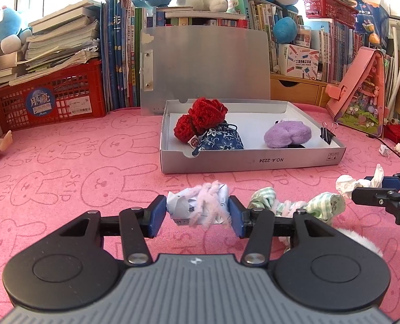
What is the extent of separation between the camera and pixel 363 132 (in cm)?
41.8

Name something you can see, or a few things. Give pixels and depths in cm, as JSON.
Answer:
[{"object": "pink toy house", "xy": [361, 102], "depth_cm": 39.4}, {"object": "blue floral pouch", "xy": [221, 141], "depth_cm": 27.1}, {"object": "purple plush", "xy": [287, 133], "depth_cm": 28.3}, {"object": "open grey box", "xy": [250, 161], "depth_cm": 25.3}, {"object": "red crochet flower", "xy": [205, 115], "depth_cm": 27.7}, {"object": "red crate", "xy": [47, 102], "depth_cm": 37.6}]

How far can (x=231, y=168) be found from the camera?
257mm

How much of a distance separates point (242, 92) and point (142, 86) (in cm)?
23.7

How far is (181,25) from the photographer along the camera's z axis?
398mm

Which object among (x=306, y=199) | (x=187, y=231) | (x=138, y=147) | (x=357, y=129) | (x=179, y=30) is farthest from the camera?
(x=357, y=129)

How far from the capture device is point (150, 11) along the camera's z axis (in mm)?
360

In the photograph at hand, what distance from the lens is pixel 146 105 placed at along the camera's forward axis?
0.422 metres

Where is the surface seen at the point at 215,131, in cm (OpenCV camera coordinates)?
(2.3, -4.4, 28.6)

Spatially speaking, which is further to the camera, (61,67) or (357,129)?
(357,129)

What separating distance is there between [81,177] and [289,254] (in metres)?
0.265

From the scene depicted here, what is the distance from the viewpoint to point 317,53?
0.447 m

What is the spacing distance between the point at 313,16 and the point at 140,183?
0.744 m

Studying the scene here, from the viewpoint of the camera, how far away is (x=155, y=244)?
0.169 meters

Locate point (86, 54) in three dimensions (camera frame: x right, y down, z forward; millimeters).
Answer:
(-217, -203, 290)

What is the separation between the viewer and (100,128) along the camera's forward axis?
371 mm

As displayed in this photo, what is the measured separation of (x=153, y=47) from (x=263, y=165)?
1.164 feet

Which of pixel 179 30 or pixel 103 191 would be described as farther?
pixel 179 30
